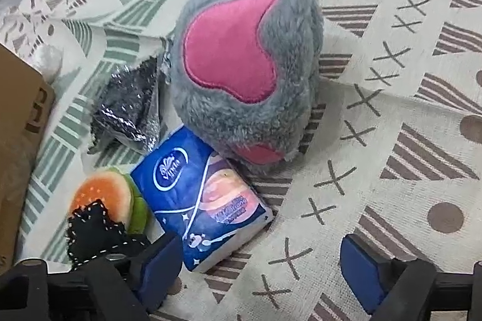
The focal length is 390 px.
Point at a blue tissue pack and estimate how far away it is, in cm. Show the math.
Pixel: (193, 192)
Edge pixels: (162, 227), (233, 167)
Span in pixels = √((233 - 162)² + (227 - 167)²) = 93 px
Real span ≈ 5.0 cm
Distance from the camera = focal length · real span / span in pixels = 390 · 5.0 / 93 = 21.0 cm
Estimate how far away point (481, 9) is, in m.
0.204
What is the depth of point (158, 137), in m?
0.243
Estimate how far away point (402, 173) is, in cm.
17.5
